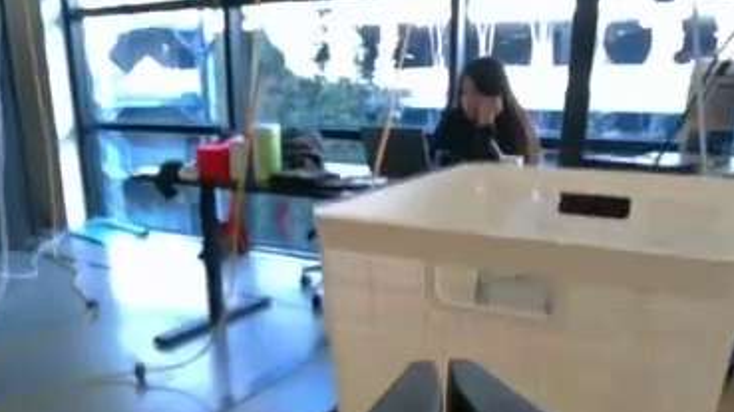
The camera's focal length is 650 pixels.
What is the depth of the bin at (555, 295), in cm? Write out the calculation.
True size ≈ 27.7 cm
Edges: (324, 265), (733, 343)
Size in the image = √((733 − 324)² + (343 − 265)²) = 416 px
Distance = focal length × true size / size in the image = 650 × 27.7 / 416 = 43.3 cm
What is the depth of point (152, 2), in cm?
403.7
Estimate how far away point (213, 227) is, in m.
3.137
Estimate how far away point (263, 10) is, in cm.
369.8
